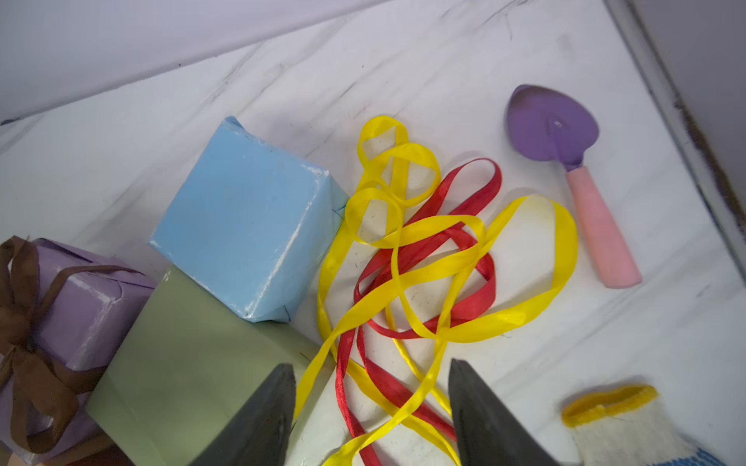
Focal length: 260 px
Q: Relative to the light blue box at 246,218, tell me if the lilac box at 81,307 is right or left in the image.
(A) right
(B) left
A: (B) left
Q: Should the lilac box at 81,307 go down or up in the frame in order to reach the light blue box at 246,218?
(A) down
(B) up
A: (B) up
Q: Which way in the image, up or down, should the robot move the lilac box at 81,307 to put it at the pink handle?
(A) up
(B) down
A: (A) up
